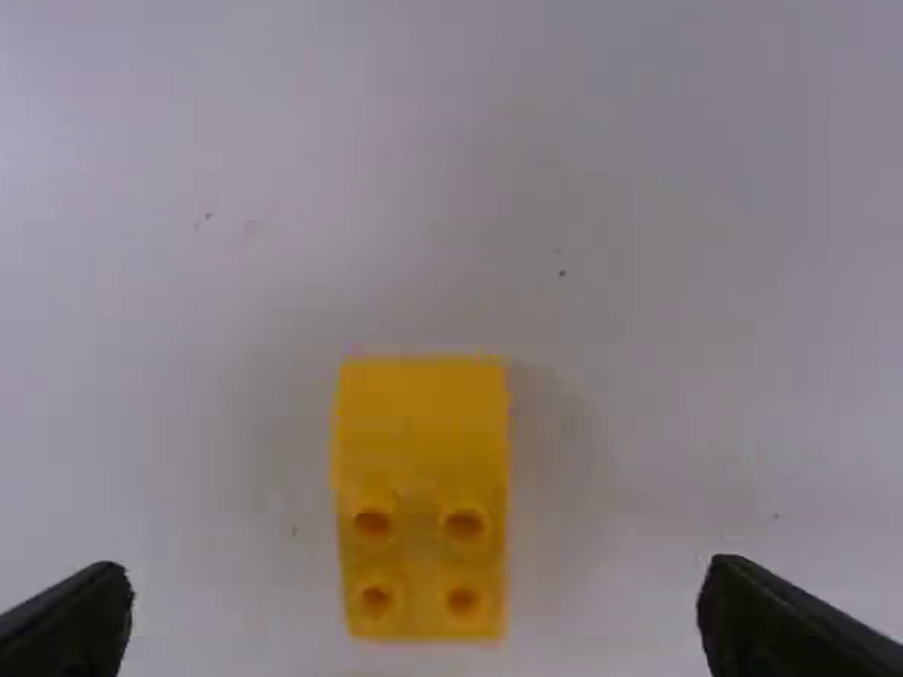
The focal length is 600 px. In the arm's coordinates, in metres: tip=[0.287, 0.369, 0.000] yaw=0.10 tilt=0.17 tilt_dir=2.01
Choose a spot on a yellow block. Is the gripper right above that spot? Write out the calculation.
Yellow block: at (422, 495)
Where the gripper would land: (422, 566)
Gap right in the picture ≈ 0.000 m
Gap up in the picture ≈ 0.013 m
Picture right, in the arm's axes = (cos(yaw), sin(yaw)) = (cos(0.10), sin(0.10)) = (0.995, 0.100)
Picture up, in the arm's axes = (-sin(yaw), cos(yaw)) = (-0.100, 0.995)
Move = gap right × picture right + gap up × picture up = 0.000 × (0.995, 0.100) + 0.013 × (-0.100, 0.995) = (-0.001, 0.013) m
New position = tip + move = (0.287, 0.369) + (-0.001, 0.013) = (0.286, 0.382) m
Length of the move = √((-0.001)² + 0.013²) = 0.013 m
Lined up (within 0.02 m)? 0.013 < 0.02, so yes
